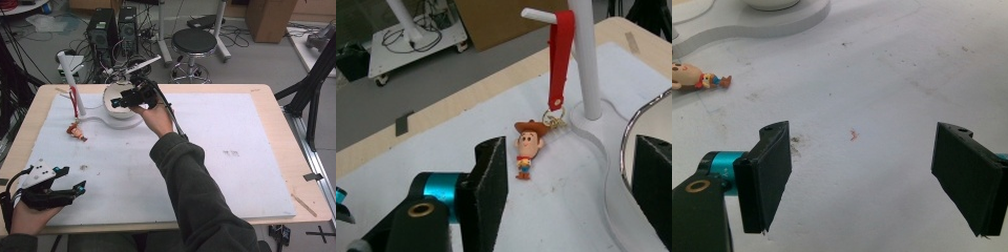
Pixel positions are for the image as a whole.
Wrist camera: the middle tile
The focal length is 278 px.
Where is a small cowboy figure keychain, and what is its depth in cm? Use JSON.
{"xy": [527, 148], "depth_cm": 32.1}
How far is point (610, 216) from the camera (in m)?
0.254
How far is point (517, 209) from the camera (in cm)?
29.6
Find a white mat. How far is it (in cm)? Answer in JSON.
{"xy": [552, 248], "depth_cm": 26.2}
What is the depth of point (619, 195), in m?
0.262
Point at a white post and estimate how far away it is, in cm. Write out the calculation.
Location: (584, 52)
Endpoints: (575, 58), (595, 55)
Span in the image = sqrt((595 - 575)**2 + (58 - 55)**2) = 20 px
Real span ~ 1.9 cm
Depth = focal length * real span / span in the image = 278 * 1.9 / 20 = 26.4 cm
